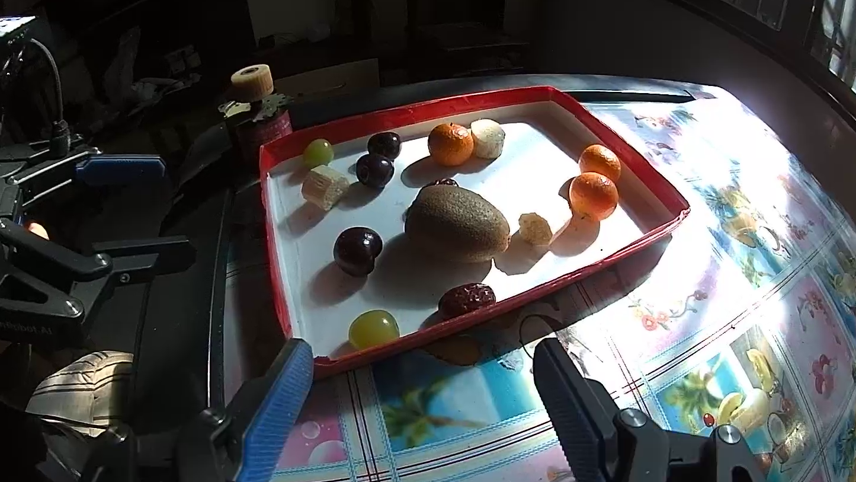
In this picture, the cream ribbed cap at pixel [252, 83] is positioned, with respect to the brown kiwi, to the left.
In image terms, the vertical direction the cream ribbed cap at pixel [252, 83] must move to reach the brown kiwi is down.
